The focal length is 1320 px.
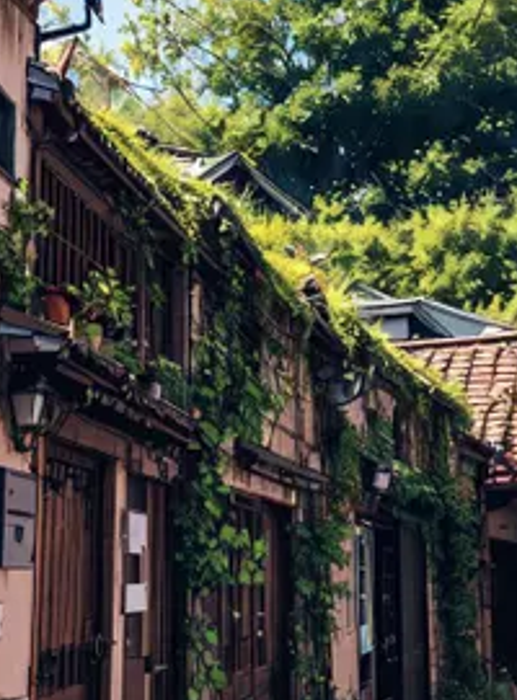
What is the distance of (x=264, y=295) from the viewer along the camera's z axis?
34.3 feet

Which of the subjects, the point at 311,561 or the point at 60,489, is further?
the point at 311,561

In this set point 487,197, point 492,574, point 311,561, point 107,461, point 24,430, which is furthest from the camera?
point 487,197

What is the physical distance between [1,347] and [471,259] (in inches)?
802

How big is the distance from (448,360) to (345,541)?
6.57 m

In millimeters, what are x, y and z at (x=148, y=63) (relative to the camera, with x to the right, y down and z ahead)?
(-2504, -6539, 29984)

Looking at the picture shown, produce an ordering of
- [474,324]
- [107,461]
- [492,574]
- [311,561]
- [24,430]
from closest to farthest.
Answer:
[24,430] → [107,461] → [311,561] → [492,574] → [474,324]

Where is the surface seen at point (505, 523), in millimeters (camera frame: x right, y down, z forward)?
(3270, 2307, 18059)

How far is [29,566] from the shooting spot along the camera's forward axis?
21.3 feet

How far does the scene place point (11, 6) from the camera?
690cm

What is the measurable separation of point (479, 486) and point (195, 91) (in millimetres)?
15950

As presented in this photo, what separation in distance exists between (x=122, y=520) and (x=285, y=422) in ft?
11.3

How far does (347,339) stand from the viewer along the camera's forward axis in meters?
12.3

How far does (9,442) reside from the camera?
642 cm

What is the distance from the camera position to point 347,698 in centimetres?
1233

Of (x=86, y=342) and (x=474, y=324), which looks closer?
(x=86, y=342)

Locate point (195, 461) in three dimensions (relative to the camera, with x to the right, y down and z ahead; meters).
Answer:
(-0.44, 0.77, 9.16)

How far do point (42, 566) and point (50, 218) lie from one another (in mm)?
1866

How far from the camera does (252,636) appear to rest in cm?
1054

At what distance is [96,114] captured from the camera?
8.17m

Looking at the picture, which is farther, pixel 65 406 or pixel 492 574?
pixel 492 574

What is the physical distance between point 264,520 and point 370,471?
2388mm

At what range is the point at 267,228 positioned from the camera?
11.7 metres
